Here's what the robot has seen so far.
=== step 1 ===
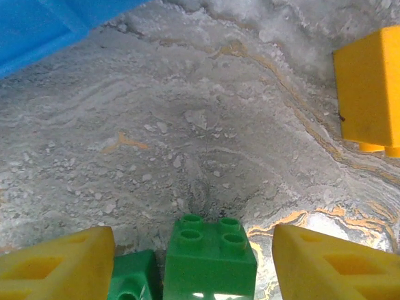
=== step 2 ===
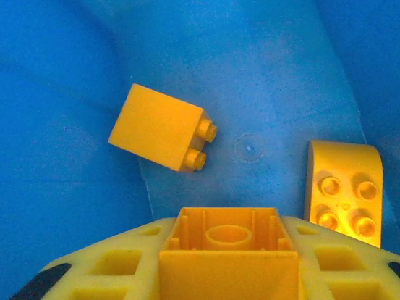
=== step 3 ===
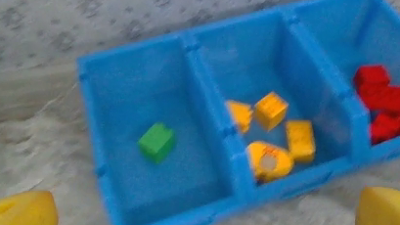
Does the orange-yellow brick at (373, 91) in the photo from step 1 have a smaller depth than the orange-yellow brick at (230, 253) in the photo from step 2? No.
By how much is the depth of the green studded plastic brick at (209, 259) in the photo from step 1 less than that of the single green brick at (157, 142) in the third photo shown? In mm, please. 426
